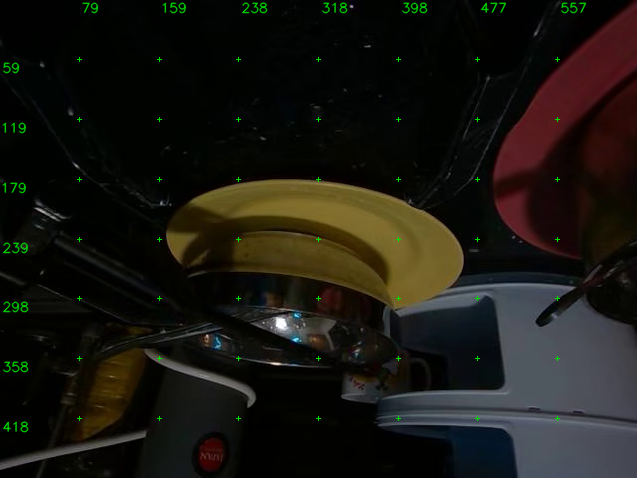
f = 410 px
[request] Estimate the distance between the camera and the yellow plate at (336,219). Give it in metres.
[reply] 0.273 m.
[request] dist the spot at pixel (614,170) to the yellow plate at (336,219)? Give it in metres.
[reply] 0.154 m.
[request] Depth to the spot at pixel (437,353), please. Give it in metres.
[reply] 0.503 m.
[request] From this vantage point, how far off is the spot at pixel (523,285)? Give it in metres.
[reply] 0.319 m.
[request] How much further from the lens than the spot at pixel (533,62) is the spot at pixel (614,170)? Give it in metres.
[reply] 0.103 m.
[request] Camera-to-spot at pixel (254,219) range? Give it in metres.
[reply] 0.276 m.
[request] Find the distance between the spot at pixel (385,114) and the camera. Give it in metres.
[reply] 0.191 m.
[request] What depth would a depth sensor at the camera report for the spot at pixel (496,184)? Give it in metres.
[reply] 0.206 m.
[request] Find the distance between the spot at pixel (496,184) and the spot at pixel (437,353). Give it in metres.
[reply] 0.345 m.
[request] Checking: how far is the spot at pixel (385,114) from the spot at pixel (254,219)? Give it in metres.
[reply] 0.121 m.
